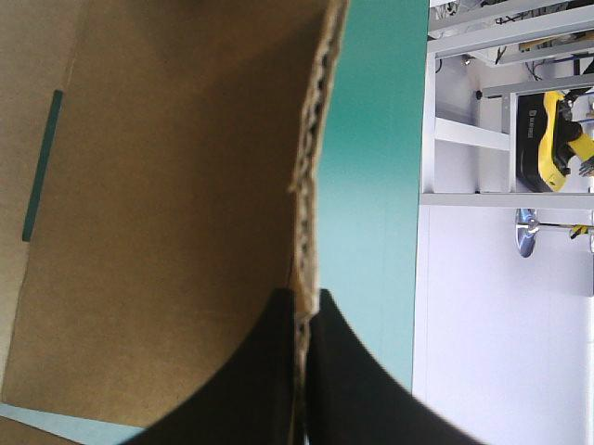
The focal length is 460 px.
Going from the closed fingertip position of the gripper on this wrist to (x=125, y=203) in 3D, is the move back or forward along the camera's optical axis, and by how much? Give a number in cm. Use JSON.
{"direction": "forward", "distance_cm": 5.7}

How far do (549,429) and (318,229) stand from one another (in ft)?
8.28

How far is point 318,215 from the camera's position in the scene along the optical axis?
0.31 m

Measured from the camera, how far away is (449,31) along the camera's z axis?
1.03 meters

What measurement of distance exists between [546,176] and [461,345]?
62.6 centimetres

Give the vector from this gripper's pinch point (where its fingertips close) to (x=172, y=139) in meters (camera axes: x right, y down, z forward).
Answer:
(-0.049, -0.056, 0.056)

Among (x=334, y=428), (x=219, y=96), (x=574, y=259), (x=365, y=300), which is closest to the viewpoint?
(x=334, y=428)

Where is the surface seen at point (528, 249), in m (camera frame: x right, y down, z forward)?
(0.967, 0.203, 1.922)

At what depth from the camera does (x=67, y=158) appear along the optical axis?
182 mm

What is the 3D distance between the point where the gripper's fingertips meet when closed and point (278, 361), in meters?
0.04

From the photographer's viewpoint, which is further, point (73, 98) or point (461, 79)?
point (461, 79)

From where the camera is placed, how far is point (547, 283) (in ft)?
7.15

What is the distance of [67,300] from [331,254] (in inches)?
7.07

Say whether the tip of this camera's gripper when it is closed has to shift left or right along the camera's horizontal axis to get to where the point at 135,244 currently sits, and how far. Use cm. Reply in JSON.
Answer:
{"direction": "left", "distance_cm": 6.3}

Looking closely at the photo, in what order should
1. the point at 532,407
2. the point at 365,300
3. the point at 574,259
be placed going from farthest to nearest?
the point at 574,259 > the point at 532,407 > the point at 365,300

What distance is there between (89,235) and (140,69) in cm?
6.8

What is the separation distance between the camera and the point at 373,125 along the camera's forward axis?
1.146ft

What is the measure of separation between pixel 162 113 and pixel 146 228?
1.78 inches

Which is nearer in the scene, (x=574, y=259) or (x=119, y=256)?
(x=119, y=256)

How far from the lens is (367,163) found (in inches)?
13.58

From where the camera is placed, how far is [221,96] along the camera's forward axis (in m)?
0.17

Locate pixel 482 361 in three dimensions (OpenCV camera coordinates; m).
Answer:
(0.665, 0.572, 1.651)

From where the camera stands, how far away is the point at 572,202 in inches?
40.97

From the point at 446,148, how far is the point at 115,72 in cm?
136.1

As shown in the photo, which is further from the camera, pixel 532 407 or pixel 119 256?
pixel 532 407

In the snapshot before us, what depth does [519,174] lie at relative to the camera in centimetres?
154.9

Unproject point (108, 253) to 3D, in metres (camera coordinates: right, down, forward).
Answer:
(-0.073, 0.020, 0.179)
